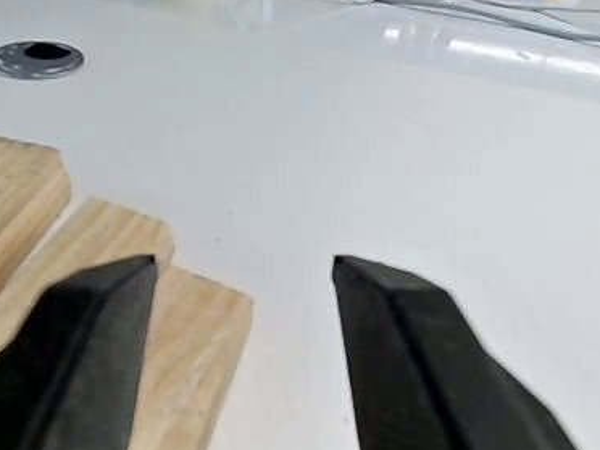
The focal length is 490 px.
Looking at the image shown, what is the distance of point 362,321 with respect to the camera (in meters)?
0.087

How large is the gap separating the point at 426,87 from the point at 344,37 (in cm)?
10.4

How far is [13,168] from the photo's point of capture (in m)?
0.175

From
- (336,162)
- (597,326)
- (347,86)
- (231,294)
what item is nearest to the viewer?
(231,294)

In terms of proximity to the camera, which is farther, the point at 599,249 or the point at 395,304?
the point at 599,249

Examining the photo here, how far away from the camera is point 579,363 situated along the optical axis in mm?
183

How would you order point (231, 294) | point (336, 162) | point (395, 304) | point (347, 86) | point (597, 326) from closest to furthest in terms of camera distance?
point (395, 304) < point (231, 294) < point (597, 326) < point (336, 162) < point (347, 86)

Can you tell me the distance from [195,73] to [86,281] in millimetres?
281

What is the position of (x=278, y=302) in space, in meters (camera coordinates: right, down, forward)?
(-0.008, 0.029, 0.179)

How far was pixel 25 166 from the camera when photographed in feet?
0.580

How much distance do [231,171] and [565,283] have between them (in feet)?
0.501

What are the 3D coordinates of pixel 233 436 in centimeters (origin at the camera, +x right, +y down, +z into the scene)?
(-1.9, 6.0, 13.5)

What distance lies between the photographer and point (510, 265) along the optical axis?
221 mm

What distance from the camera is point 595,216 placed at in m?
0.263

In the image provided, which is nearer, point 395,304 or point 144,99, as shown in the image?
point 395,304

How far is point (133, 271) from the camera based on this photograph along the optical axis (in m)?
0.086

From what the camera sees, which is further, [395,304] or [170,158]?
[170,158]

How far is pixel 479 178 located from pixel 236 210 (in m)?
0.136

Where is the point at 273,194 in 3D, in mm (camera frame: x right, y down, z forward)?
(-13, -14, 234)

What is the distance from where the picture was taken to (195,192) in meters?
0.223

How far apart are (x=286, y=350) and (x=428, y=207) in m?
0.118

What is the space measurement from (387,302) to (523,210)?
0.205m

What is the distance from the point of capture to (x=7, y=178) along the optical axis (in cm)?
16.9
